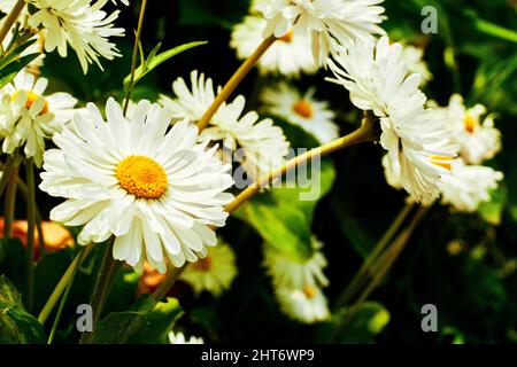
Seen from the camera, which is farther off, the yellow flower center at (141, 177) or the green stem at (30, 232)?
the green stem
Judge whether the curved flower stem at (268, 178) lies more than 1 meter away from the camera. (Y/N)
N
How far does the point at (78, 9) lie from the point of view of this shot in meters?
0.404 meters
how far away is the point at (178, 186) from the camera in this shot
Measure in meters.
0.390 meters
